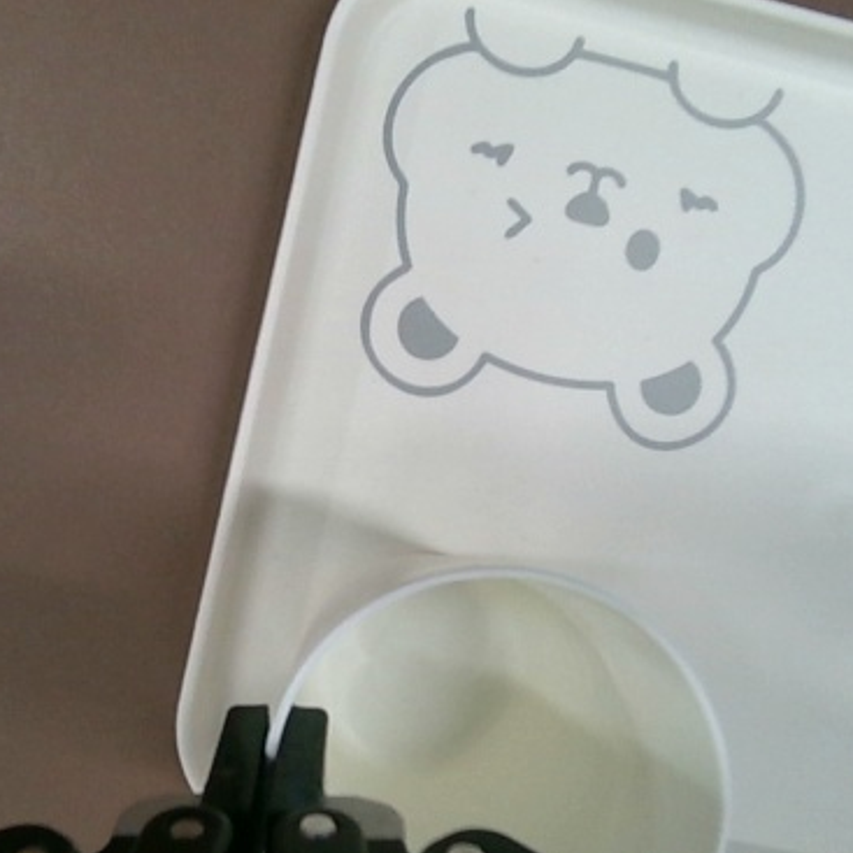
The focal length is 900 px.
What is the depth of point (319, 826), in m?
0.118
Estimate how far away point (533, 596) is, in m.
0.210
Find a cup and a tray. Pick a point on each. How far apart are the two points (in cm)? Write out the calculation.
Cup: at (500, 698), depth ~ 21.8 cm
Tray: at (665, 300), depth ~ 21.9 cm
Offset in the image plane ~ 10.5 cm
Depth offset = 21.9 - 21.8 = 0.1 cm
Distance = sqrt(offset in the image plane**2 + depth offset**2) = sqrt(10.5**2 + 0.1**2) = 10.5 cm
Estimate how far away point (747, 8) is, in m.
0.208
